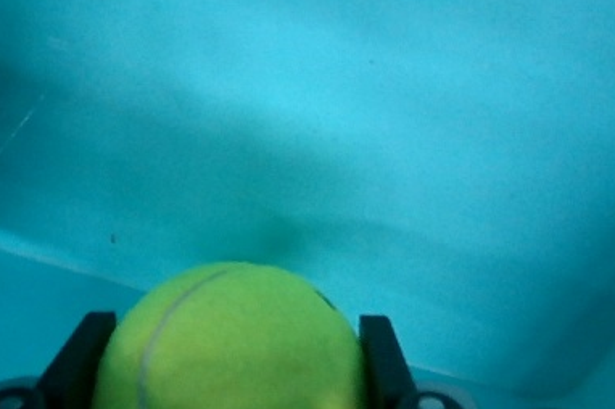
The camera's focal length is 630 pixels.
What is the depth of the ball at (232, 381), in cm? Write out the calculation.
Real size ≈ 5.5 cm
Edges: (97, 381), (364, 381)
Apparent size = 364 - 97 = 267 px
Distance from the camera = focal length * real size / apparent size = 630 * 5.5 / 267 = 13.0 cm
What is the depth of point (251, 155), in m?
0.175
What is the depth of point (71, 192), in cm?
18.7
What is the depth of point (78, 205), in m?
0.190
